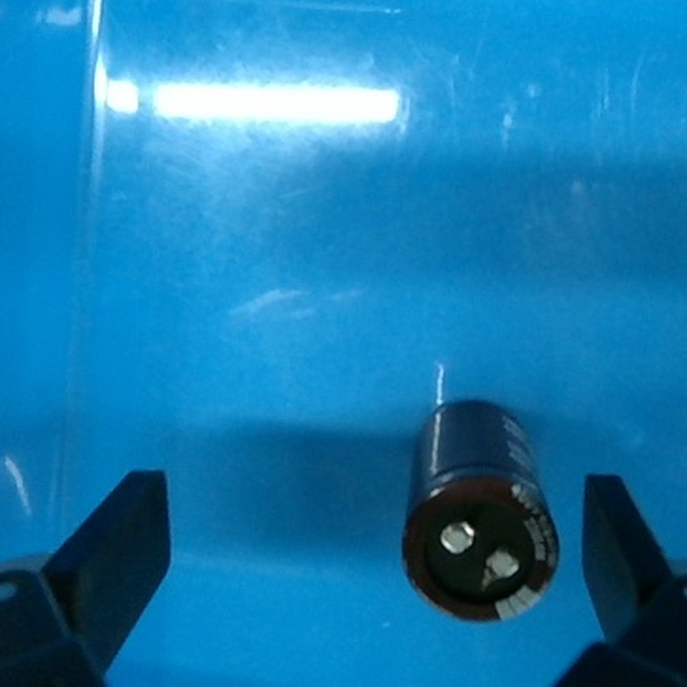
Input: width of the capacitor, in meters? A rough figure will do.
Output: 0.03 m
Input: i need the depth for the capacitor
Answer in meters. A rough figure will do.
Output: 0.14 m
